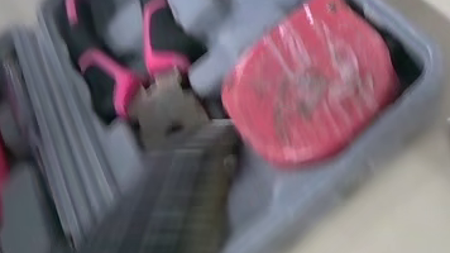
What width must the gripper clear to close on the tape measure at pixel [301, 92]? About 5.7 cm, judging by the image.
How far is the tape measure at pixel [301, 92] from where the picture was taken? It's 16.5 cm away.
